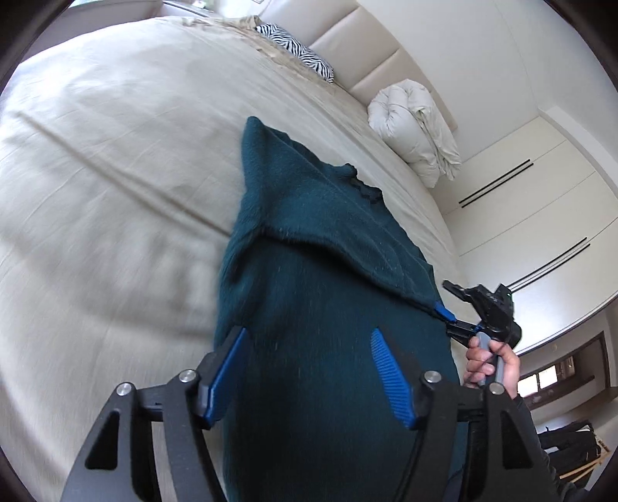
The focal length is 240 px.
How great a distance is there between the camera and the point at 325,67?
1.090 meters

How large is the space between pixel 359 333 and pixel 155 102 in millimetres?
315

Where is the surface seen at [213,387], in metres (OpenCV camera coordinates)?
(-0.033, 0.042, 0.067)

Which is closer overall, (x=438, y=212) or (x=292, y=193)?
(x=292, y=193)

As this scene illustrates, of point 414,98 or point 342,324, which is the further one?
point 414,98

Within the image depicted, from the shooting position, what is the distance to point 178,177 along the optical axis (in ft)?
0.487

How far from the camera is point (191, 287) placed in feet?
0.417

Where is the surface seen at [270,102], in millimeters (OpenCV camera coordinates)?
(-71, -294, 351)

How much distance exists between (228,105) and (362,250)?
0.254 metres

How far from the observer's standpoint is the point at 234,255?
15.2 cm

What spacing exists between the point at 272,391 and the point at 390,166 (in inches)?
35.49

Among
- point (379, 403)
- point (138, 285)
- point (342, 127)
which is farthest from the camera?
point (342, 127)

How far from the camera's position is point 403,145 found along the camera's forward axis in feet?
3.802

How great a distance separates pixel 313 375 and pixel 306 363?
1.1 centimetres

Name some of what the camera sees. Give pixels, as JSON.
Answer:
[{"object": "beige bed", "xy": [108, 162]}, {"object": "zebra pillow", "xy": [297, 52]}]

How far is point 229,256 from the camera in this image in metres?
0.151

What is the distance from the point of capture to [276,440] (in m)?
0.117

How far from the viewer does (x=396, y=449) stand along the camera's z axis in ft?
0.599
